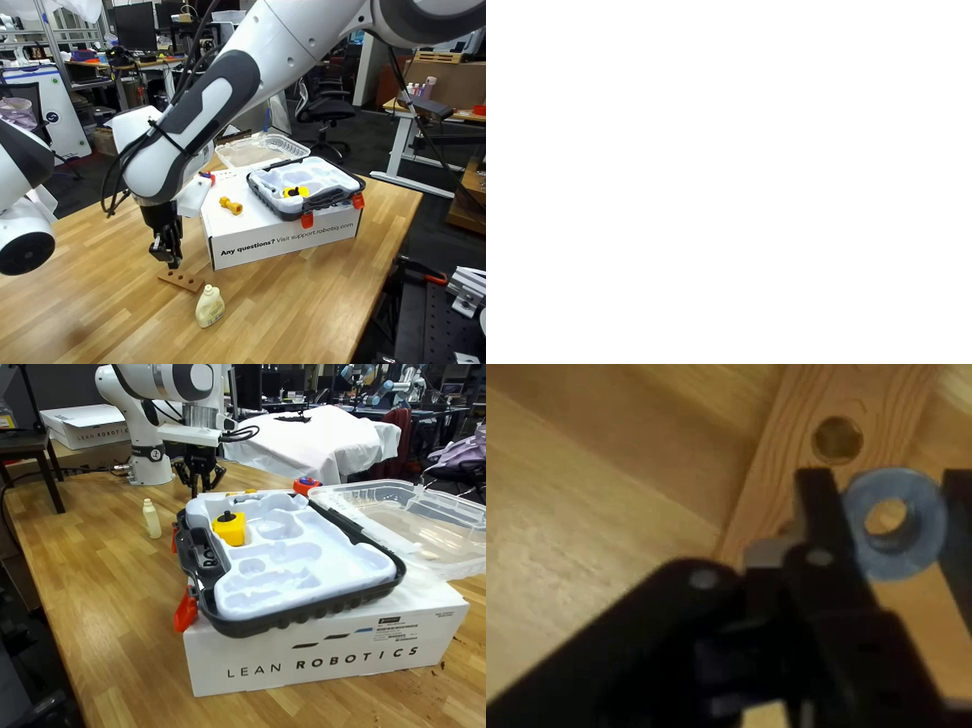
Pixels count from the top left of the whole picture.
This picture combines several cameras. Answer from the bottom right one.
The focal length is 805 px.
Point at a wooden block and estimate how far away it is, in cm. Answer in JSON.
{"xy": [861, 382], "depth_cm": 21.8}
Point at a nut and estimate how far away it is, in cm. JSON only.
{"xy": [890, 560], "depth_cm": 17.1}
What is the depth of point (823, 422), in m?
0.221
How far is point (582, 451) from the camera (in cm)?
22.2
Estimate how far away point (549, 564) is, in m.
0.229
